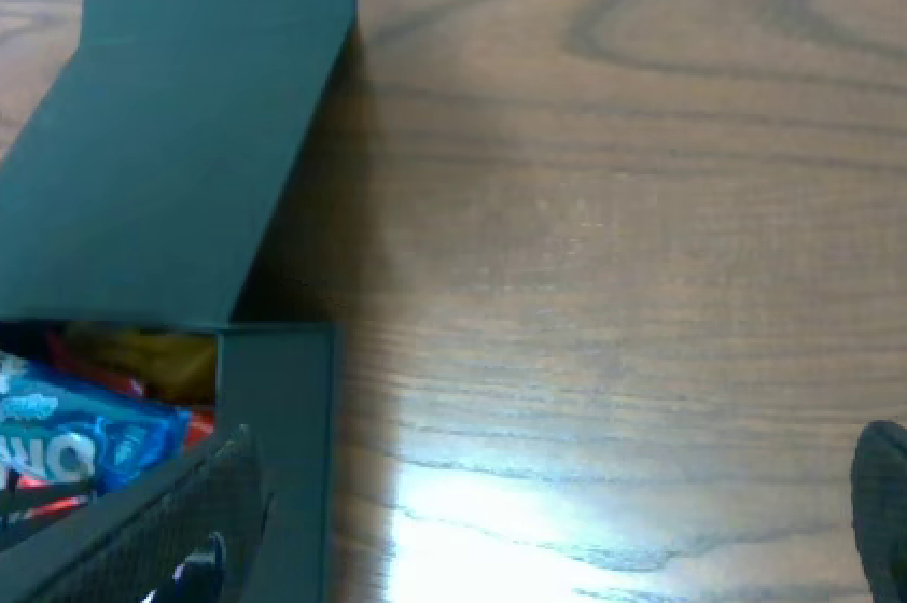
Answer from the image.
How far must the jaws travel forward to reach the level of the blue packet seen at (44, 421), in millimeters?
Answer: 152 mm.
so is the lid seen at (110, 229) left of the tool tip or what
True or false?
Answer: True.
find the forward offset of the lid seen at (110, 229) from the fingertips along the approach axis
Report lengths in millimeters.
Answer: 230 mm.
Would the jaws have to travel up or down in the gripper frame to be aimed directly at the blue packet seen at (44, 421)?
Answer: Down.
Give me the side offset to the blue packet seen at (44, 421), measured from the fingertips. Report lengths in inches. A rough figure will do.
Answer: Left: 8 in.
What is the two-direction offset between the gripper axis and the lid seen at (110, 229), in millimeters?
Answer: Left: 212 mm and down: 71 mm.
